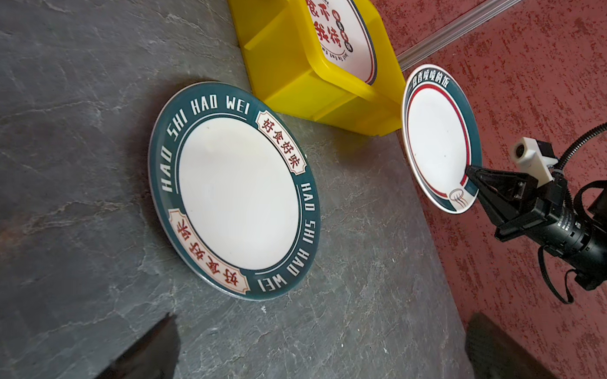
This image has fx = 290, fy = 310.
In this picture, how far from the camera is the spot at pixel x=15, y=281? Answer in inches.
5.9 inches.
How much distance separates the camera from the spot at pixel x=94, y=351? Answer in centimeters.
16.5 centimeters.
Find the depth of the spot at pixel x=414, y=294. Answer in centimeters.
50.5 centimeters.
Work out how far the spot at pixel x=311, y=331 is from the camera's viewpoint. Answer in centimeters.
28.9 centimeters.
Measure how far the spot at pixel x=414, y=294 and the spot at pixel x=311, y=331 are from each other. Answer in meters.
0.287 meters.
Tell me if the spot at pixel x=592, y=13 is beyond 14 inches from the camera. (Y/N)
Y.
